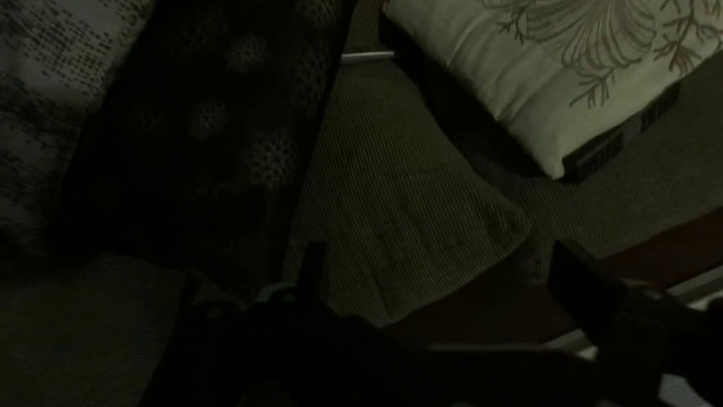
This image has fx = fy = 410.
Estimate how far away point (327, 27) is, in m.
0.514
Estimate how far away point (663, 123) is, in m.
0.581
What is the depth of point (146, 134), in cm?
51.0
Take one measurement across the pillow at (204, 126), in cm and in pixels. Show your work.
True size ≈ 29.0 cm
Edge pixels: (105, 99), (310, 155)
Size in the image = √((310 − 105)² + (155 − 99)²) = 213 px
